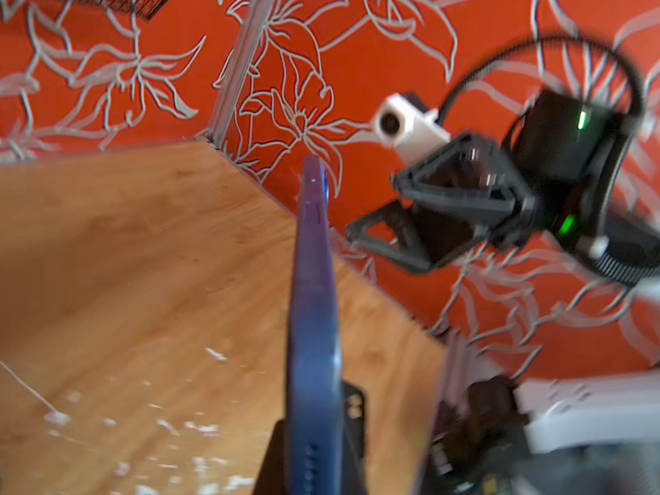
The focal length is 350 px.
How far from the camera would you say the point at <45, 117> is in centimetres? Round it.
52 cm
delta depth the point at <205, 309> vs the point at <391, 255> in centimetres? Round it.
20 cm
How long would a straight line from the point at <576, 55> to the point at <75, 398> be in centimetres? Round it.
81 cm
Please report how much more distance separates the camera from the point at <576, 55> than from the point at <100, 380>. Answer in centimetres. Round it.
22 cm
